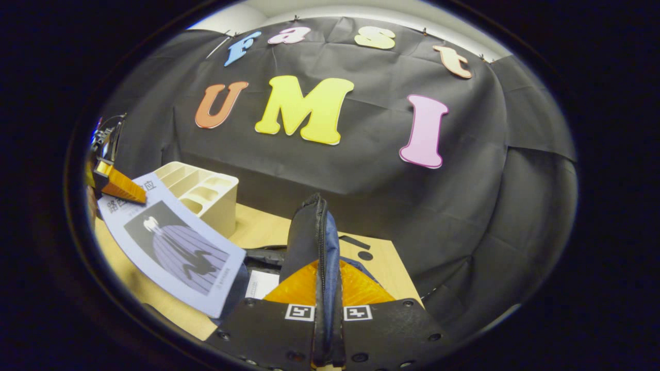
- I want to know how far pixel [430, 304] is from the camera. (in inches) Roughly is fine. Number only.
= 23
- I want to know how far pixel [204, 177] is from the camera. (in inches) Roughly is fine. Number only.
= 17
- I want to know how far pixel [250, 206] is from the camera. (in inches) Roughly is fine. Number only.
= 27
